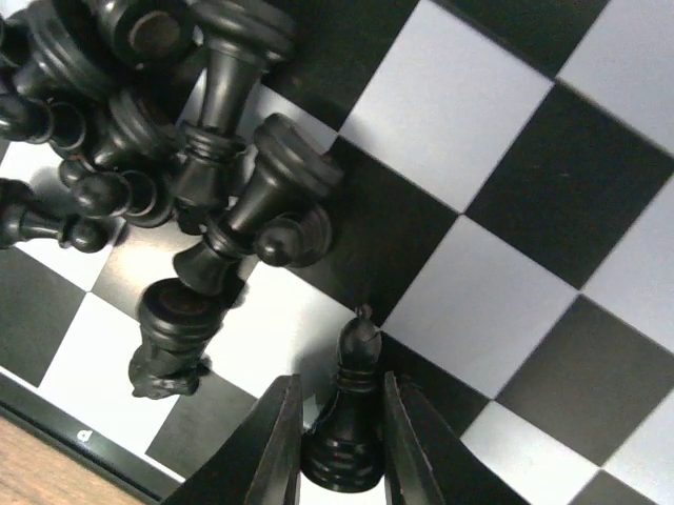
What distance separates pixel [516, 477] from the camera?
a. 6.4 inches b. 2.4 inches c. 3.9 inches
c. 3.9 inches
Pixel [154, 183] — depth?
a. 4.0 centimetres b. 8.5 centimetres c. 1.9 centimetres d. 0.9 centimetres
b. 8.5 centimetres
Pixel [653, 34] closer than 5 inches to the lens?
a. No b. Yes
b. Yes
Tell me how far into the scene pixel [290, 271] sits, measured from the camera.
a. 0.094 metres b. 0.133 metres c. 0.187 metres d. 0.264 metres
a. 0.094 metres
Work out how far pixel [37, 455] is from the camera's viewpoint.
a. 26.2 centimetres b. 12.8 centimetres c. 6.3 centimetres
b. 12.8 centimetres
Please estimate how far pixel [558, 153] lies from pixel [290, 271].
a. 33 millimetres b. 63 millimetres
b. 63 millimetres
